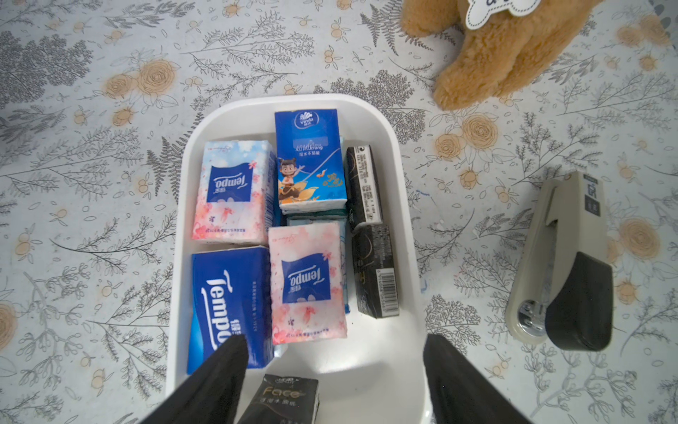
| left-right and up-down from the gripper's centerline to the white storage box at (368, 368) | 2.7 centimeters to the right and 11.8 centimeters down |
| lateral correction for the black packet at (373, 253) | right |
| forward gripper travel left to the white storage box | 6.6 centimeters |
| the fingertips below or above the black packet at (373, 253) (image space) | below |
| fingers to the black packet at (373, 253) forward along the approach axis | 8.5 centimeters |
